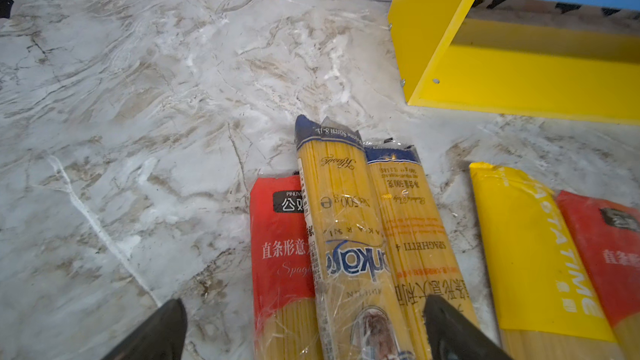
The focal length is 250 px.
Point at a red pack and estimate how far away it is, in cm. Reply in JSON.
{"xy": [280, 247], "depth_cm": 20.3}
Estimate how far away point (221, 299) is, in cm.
21.1
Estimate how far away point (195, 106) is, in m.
0.311
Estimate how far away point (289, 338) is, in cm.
17.3
